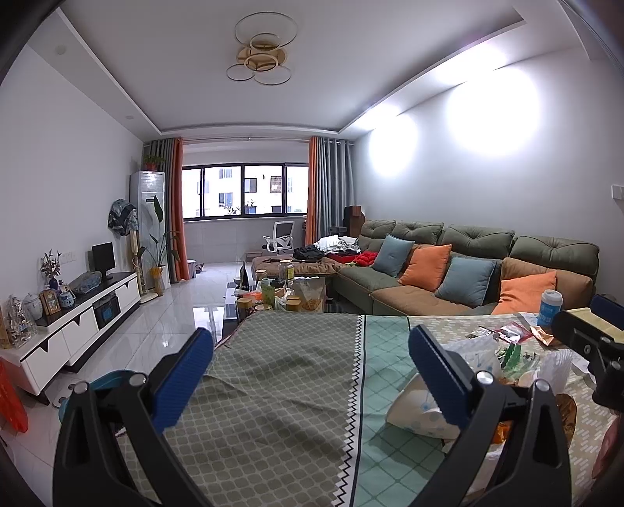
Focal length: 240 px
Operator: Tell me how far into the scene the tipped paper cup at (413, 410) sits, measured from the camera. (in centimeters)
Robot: 17
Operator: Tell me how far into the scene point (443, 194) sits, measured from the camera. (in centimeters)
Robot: 208
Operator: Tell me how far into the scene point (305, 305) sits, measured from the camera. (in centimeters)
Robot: 117
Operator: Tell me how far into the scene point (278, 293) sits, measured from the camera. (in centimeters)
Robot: 137
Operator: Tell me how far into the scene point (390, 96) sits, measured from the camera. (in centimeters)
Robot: 211
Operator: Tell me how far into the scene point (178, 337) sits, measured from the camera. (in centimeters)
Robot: 168
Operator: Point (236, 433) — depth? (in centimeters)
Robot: 17
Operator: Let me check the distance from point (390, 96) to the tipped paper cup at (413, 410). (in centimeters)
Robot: 286
